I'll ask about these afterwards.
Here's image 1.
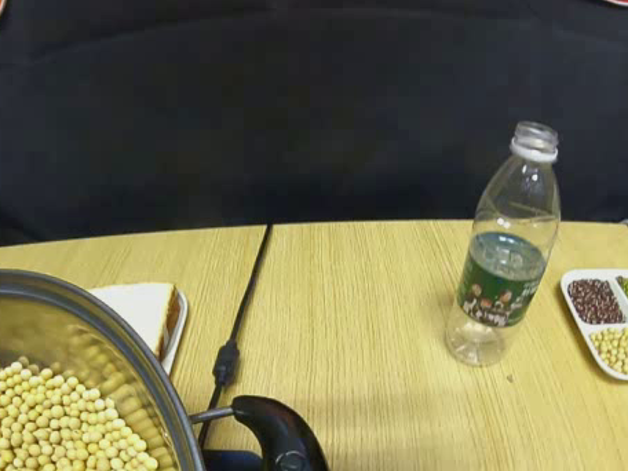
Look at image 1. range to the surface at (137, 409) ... 168 mm
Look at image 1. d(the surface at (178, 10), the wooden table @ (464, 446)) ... 521 mm
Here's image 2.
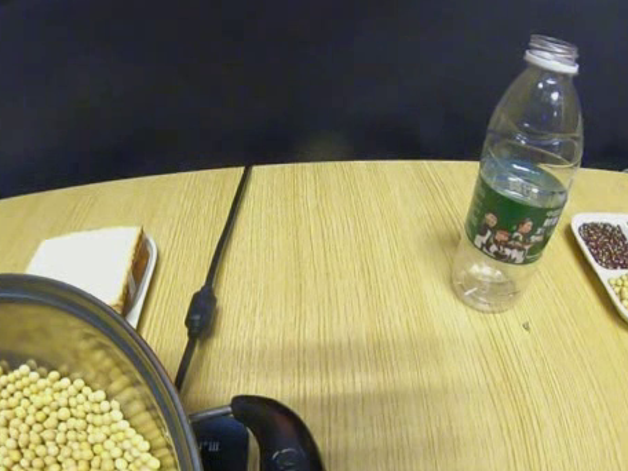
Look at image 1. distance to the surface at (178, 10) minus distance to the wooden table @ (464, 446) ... 121 mm
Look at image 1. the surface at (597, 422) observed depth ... 274 mm
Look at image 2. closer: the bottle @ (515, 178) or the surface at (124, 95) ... the bottle @ (515, 178)
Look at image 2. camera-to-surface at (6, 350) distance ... 190 mm
